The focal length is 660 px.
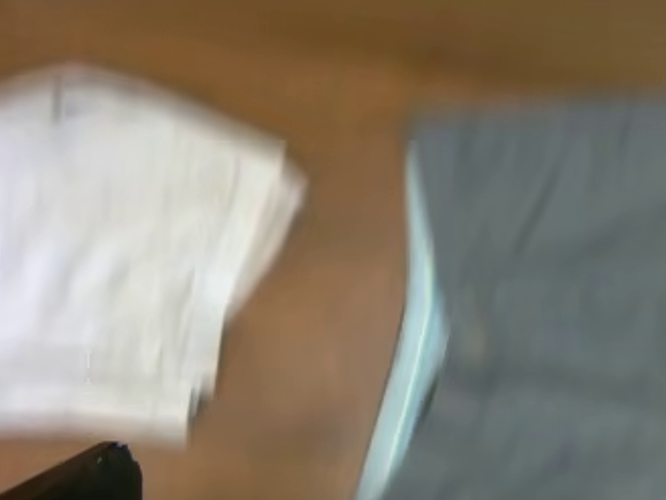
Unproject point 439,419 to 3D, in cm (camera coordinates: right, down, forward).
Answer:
(8.6, 13.6, 52.5)

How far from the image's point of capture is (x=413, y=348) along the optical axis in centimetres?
54.7

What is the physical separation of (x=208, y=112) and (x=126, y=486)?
56.8 cm

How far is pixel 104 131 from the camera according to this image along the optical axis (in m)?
0.562

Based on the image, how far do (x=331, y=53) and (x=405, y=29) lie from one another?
81 millimetres

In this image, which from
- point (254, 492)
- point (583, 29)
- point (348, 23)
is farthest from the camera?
point (348, 23)

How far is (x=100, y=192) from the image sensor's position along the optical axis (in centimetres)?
55.6

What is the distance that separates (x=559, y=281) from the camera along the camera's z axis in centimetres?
55.8

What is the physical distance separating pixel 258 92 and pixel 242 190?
0.441 feet

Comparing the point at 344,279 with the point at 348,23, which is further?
the point at 348,23

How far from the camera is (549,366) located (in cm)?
53.2

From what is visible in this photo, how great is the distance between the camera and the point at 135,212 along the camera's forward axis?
1.815ft

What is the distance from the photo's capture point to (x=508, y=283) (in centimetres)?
56.0

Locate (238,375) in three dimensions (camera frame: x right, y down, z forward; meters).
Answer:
(-0.072, 0.100, 0.549)

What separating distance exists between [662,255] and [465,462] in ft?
0.848

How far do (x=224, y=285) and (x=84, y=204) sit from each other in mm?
126

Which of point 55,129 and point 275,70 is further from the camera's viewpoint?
point 275,70

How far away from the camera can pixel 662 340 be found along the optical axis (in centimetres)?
53.2

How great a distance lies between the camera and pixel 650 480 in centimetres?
49.3

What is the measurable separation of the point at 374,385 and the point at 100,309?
0.701 feet

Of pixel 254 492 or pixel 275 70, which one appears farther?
pixel 275 70

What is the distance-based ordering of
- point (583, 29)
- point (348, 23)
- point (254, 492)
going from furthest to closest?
1. point (348, 23)
2. point (583, 29)
3. point (254, 492)

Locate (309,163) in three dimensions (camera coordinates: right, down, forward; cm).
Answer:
(-1.9, -7.8, 61.4)
